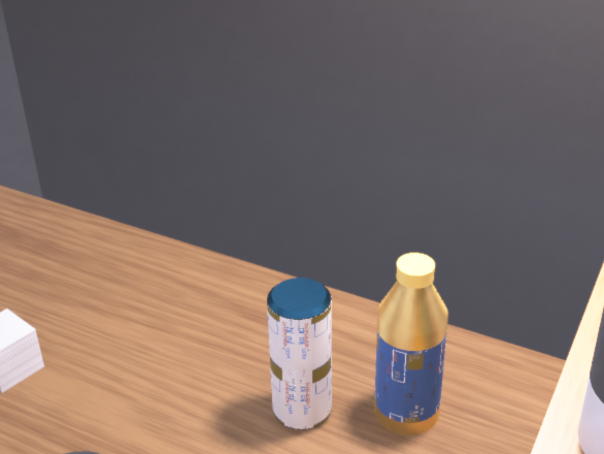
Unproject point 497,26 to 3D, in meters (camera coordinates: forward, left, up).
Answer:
(1.074, -0.228, 0.234)

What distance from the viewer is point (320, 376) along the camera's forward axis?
0.776 meters

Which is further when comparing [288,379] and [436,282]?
[436,282]

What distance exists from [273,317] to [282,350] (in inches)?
1.25

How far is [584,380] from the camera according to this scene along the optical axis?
1.668 ft

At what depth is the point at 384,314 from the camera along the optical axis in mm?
751

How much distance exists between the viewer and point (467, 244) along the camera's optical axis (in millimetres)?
1255

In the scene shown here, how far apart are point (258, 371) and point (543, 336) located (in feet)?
1.806

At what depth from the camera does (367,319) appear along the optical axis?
933mm

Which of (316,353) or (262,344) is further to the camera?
(262,344)

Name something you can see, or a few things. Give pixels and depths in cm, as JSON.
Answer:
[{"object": "cube", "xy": [6, 350], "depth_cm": 84.1}, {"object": "bottle", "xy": [410, 349], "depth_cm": 74.7}, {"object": "can", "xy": [300, 352], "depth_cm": 75.4}]

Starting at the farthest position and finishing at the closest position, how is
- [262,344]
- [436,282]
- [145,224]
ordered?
1. [145,224]
2. [436,282]
3. [262,344]

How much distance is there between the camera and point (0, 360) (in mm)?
840

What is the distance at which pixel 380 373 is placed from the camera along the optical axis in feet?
2.567

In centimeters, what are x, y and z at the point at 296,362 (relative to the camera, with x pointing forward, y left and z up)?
(76.1, 0.5, -11.2)

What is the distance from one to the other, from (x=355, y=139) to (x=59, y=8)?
0.508 m

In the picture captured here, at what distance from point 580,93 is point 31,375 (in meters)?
0.680

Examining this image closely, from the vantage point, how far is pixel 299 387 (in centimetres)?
77.6
